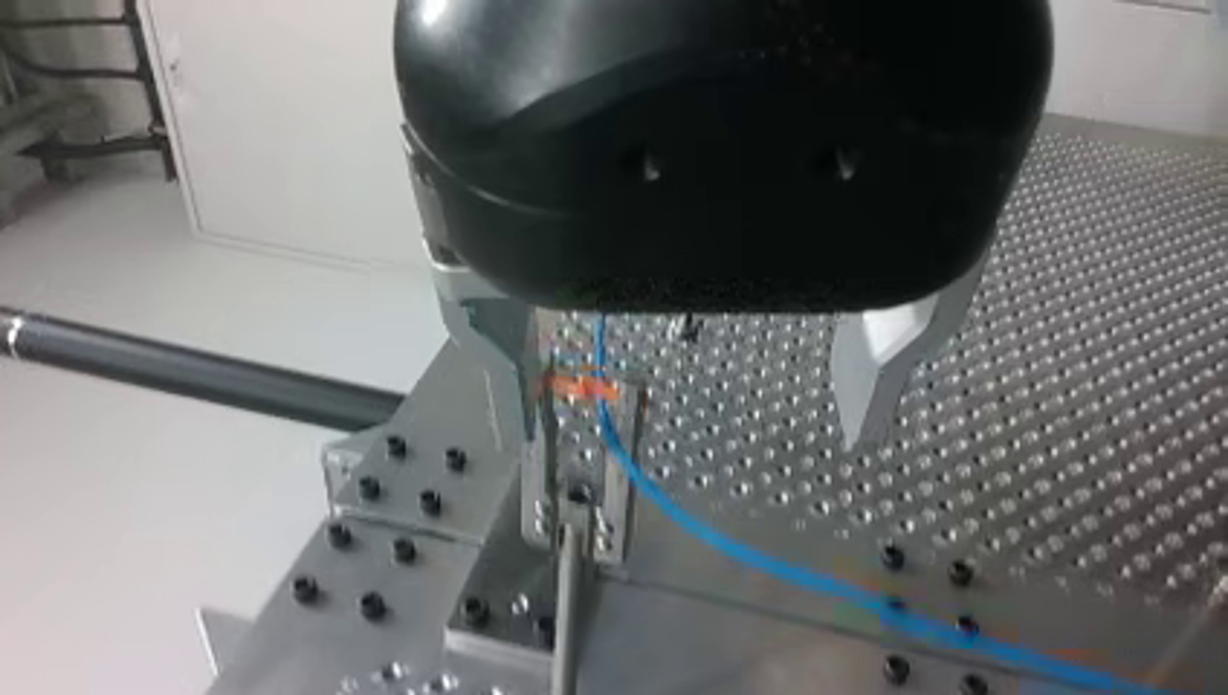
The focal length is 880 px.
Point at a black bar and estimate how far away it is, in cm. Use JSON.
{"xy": [189, 377], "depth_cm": 52.0}
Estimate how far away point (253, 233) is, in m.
1.859
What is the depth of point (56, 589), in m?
1.209
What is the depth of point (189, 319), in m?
1.695
